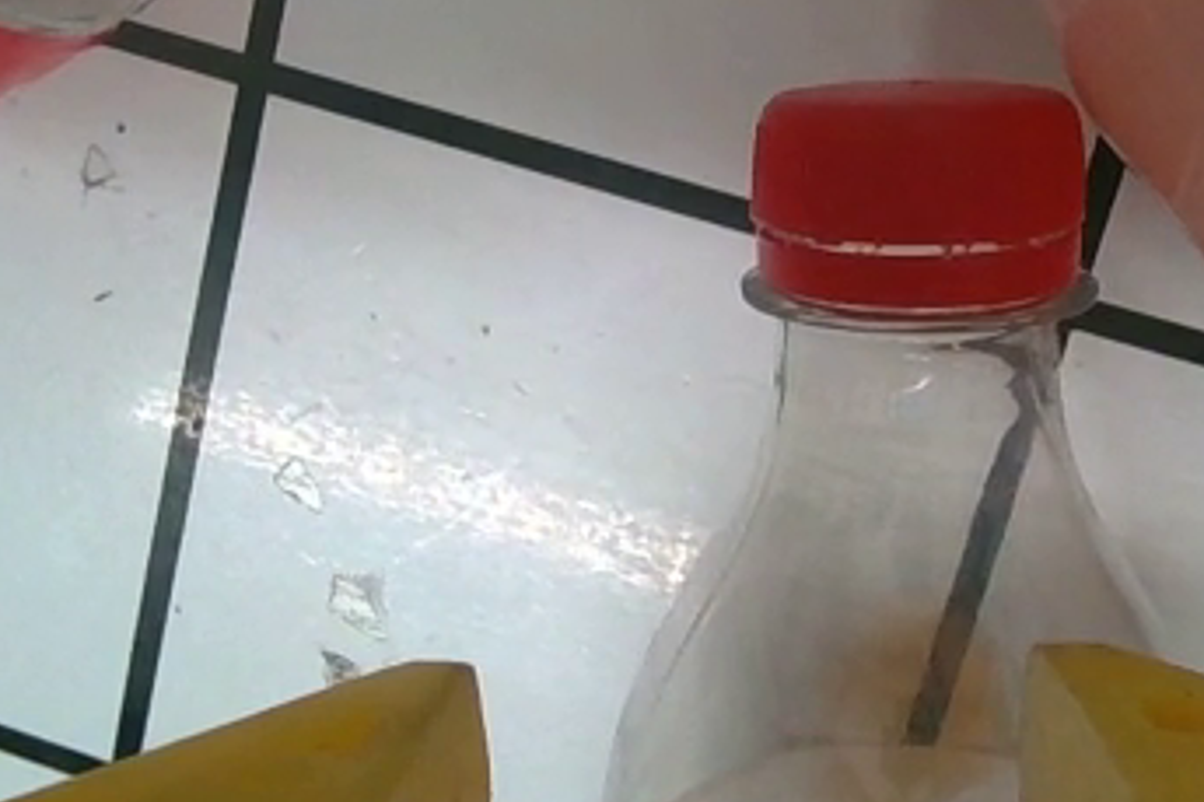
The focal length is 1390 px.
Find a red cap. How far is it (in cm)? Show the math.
Pixel: (901, 194)
Edges: (754, 196), (1083, 196)
Apparent size = 1083 - 754 = 329 px
Actual size ≈ 2.9 cm
Depth = focal length · actual size / apparent size = 1390 · 2.9 / 329 = 12.3 cm
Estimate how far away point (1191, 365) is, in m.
0.158
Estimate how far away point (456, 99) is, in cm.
16.4
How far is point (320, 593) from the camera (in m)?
0.179
